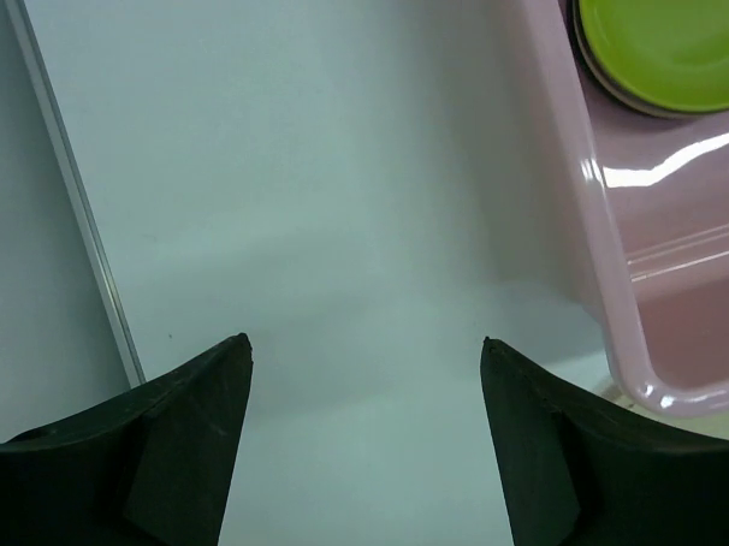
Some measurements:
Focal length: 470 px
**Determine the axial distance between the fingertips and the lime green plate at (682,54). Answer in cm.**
Roughly 22.5cm.

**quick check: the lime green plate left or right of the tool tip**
Right.

